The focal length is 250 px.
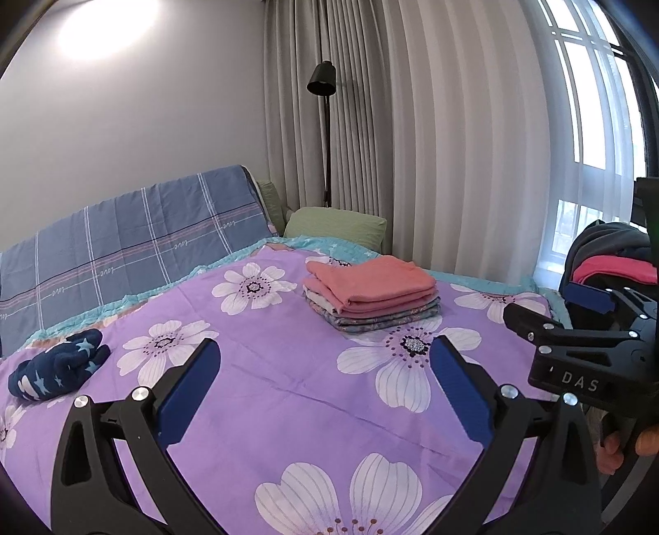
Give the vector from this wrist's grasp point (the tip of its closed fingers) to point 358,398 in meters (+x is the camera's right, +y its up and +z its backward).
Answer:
(0.040, -0.132, -0.163)

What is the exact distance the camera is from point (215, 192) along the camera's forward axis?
3.755 ft

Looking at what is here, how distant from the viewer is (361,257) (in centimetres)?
87.6

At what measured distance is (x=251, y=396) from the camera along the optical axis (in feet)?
1.016

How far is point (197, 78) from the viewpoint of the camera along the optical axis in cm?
105.9

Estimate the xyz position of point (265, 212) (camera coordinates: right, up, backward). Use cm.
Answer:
(-31.7, 28.3, -126.2)

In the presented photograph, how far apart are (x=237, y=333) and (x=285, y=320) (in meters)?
0.103

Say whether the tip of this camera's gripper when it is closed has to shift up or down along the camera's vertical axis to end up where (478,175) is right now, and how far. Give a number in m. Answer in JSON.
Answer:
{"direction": "up", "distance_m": 0.390}

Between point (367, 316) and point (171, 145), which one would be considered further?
point (171, 145)

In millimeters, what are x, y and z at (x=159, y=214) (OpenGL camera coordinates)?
(-758, 242, -953)

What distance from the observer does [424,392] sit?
29.2cm

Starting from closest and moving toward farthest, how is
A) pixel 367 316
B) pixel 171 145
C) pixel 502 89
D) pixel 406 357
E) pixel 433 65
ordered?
pixel 406 357 < pixel 367 316 < pixel 502 89 < pixel 433 65 < pixel 171 145

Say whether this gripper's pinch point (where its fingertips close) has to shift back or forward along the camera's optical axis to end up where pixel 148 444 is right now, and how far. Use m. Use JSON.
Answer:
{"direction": "back", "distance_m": 0.090}

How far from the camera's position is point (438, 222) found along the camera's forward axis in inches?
39.73

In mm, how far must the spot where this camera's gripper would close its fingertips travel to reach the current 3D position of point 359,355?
256

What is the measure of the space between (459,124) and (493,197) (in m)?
0.322

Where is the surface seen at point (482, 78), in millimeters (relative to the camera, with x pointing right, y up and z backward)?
(601, 735, -638)

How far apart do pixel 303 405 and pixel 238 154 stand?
1.519 meters

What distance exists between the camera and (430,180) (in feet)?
3.246

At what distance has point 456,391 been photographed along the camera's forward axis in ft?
0.257

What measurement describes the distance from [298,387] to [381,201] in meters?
0.959

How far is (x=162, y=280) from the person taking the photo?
2.861 ft

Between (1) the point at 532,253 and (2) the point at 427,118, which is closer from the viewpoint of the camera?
(1) the point at 532,253

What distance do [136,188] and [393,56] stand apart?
1.407 meters

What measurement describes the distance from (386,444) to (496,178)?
3.044ft

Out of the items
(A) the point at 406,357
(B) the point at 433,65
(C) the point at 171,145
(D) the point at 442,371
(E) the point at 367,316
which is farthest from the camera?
(C) the point at 171,145

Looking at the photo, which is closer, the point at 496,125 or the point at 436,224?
the point at 496,125
